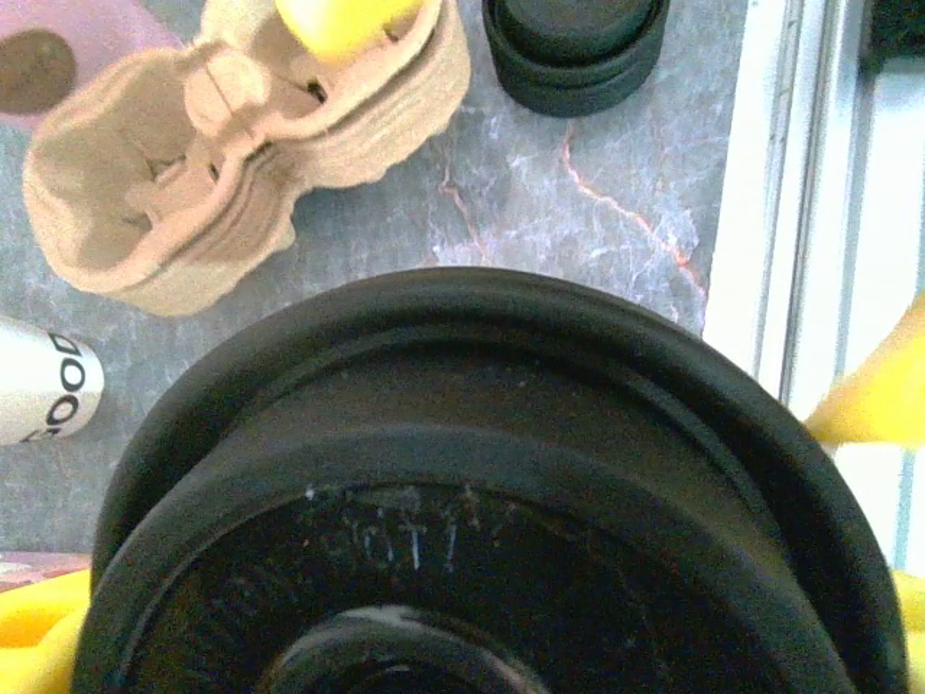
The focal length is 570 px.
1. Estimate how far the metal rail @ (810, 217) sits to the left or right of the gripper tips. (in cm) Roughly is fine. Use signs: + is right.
16
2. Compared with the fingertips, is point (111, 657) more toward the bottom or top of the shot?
Bottom.
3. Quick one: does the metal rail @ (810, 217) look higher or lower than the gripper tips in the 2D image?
Higher.
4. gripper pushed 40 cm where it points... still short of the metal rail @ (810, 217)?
No.
